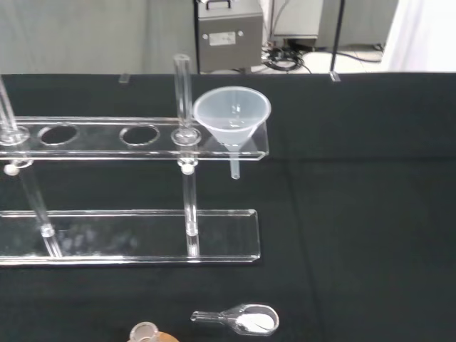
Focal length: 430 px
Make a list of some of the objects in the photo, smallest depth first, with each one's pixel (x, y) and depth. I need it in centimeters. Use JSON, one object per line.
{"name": "white plastic funnel", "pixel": [232, 115], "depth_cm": 52.9}
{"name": "clear scoop", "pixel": [244, 319], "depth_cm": 52.9}
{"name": "clear acrylic rack", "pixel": [37, 236], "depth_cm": 64.3}
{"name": "gray metal box", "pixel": [230, 33], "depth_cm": 195.7}
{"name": "black cable", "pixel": [274, 55], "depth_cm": 243.8}

